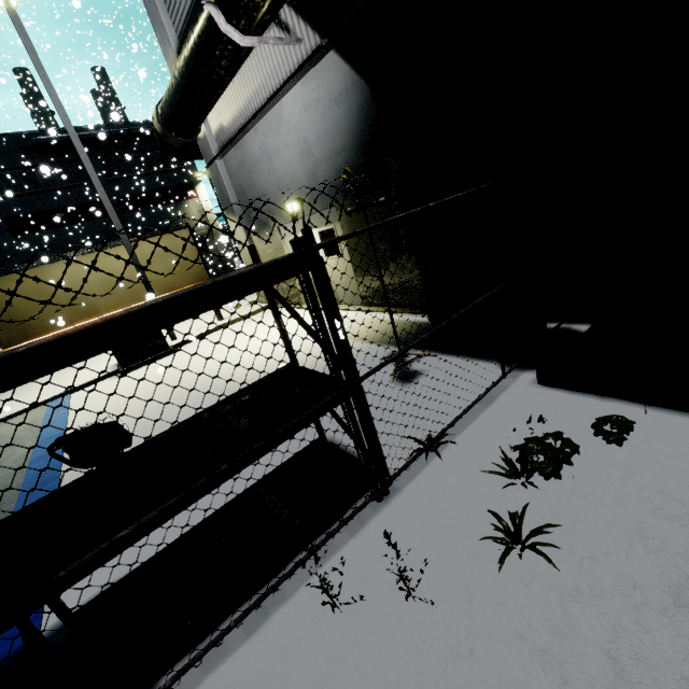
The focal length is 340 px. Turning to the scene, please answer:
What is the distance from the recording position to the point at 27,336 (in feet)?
40.8

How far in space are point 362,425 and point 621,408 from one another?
7.81 ft

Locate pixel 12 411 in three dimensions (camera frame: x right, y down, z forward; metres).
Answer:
(-8.53, 1.73, 8.85)

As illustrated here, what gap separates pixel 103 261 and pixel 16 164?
2330 centimetres

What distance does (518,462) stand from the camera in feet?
9.12

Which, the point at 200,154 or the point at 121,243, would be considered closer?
the point at 200,154

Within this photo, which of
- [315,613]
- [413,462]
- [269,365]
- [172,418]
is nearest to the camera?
[315,613]

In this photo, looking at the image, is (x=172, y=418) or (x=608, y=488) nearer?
(x=608, y=488)

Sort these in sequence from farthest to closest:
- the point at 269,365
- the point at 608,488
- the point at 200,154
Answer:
the point at 200,154, the point at 269,365, the point at 608,488

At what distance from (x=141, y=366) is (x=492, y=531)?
10.1 metres

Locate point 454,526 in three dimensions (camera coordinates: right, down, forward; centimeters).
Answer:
(80, 132, 249)

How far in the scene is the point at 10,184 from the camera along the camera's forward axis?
26.7m

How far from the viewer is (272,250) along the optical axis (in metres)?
11.1

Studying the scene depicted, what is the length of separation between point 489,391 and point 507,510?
1.52m

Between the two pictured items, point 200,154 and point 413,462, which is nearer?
point 413,462

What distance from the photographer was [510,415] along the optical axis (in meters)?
3.42

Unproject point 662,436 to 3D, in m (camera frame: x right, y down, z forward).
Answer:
(2.49, 0.72, 2.69)

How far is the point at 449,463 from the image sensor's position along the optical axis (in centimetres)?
307

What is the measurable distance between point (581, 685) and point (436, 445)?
1794 millimetres

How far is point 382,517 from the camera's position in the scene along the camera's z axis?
2.76m

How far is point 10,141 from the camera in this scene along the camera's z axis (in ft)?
86.5

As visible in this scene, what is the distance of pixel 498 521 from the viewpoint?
2.38m

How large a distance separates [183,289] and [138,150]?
1475 inches
